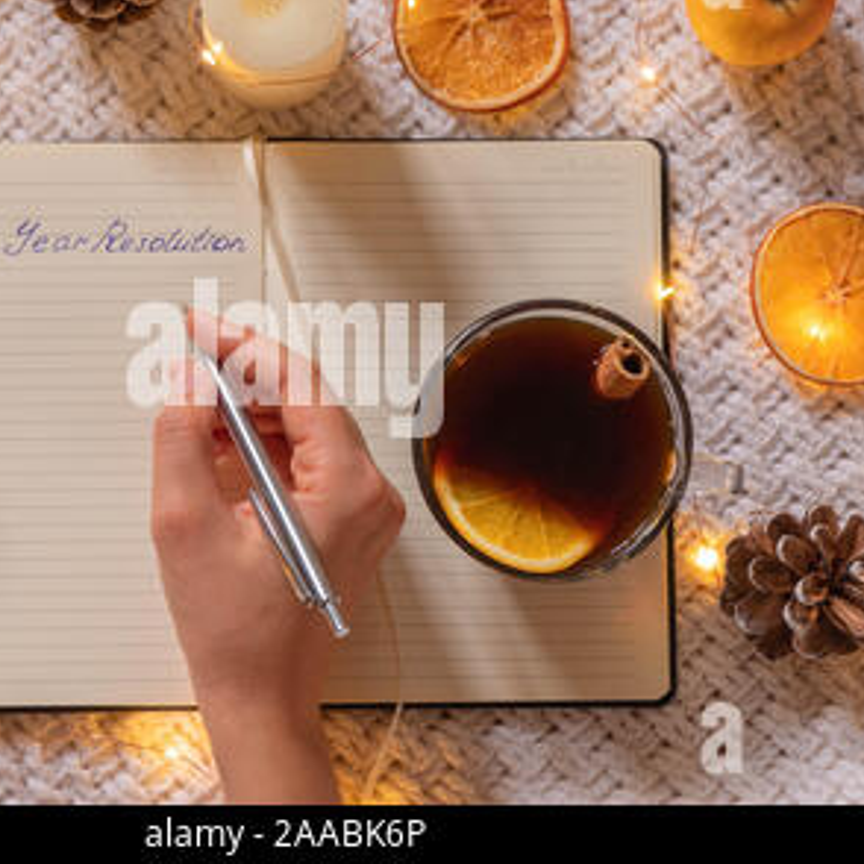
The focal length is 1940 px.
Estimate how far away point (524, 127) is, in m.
0.698
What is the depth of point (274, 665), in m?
0.634
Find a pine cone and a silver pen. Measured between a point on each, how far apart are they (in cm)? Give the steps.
Pine cone: pixel (806, 583), depth ≈ 66.0 cm
Silver pen: pixel (277, 506), depth ≈ 62.8 cm
Offset in the image plane ≈ 18.2 cm
Depth offset = 66.0 - 62.8 = 3.2 cm
Total distance = √(offset in the image plane² + depth offset²) = √(18.2² + 3.2²) = 18.5 cm
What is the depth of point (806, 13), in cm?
67.5
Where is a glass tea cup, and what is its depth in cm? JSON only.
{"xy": [553, 439], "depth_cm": 63.5}
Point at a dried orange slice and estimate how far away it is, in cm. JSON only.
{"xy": [836, 295], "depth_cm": 68.7}
